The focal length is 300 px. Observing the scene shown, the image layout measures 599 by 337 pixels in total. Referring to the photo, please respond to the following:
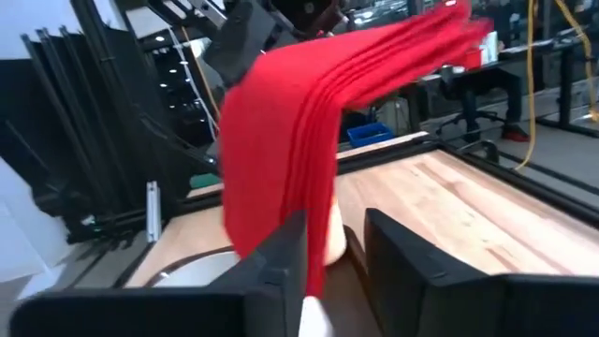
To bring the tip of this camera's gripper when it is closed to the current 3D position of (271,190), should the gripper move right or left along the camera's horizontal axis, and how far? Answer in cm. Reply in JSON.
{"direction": "left", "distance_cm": 2.6}

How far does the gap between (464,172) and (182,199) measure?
694 mm

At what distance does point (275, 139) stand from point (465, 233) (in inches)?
16.68

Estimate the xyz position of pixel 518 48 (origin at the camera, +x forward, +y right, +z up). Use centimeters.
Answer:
(251.0, 178.1, 101.8)

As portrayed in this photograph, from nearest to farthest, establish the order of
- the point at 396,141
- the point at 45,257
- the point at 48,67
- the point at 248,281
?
1. the point at 248,281
2. the point at 396,141
3. the point at 48,67
4. the point at 45,257

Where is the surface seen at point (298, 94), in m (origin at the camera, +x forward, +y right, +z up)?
(0.125, -0.003, 0.031)

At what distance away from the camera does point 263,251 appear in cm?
7.2

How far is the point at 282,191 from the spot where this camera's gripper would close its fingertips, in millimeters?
33

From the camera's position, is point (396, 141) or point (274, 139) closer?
point (274, 139)

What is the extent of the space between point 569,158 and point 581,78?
1119 mm

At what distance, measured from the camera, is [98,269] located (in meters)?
2.26

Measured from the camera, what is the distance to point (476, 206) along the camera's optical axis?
513 millimetres

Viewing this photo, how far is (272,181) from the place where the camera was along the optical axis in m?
0.14

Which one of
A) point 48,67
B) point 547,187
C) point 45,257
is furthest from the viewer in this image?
point 45,257

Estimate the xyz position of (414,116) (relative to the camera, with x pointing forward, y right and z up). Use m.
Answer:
(3.120, 1.124, 0.549)

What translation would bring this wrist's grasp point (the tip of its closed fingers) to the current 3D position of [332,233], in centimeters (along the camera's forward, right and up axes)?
(33.2, 3.0, -7.4)

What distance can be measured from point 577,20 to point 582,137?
3.328ft

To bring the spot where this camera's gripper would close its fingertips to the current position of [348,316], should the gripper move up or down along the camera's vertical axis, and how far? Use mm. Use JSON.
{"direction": "down", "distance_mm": 158}

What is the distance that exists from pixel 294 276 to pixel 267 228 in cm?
8.0

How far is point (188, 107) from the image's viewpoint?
343.2 centimetres

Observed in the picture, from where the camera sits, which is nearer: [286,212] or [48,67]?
[286,212]

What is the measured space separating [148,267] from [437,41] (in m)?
0.63

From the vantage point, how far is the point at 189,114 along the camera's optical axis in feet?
11.33

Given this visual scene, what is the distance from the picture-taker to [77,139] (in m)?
2.25

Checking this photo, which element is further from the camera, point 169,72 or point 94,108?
point 169,72

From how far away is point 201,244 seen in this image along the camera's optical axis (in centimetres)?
61.7

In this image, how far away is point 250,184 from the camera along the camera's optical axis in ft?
0.54
